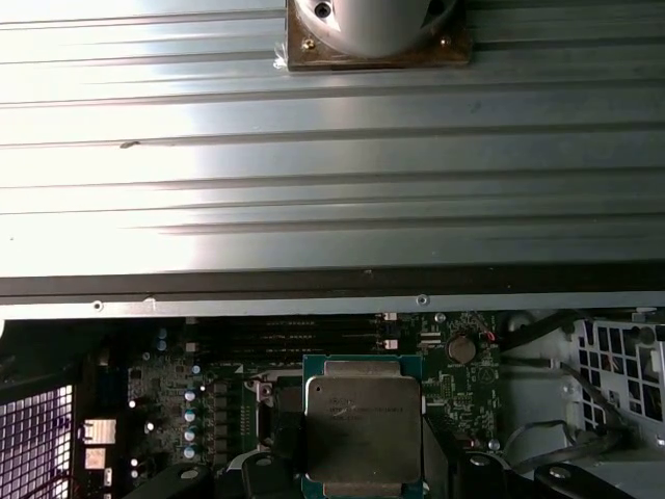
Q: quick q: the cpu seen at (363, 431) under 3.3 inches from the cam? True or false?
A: false
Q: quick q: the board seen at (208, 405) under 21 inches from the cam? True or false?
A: true
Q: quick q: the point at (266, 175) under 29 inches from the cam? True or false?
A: true
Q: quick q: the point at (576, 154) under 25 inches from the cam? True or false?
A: true
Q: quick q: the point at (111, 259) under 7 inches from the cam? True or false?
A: false
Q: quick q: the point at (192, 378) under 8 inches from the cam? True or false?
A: false
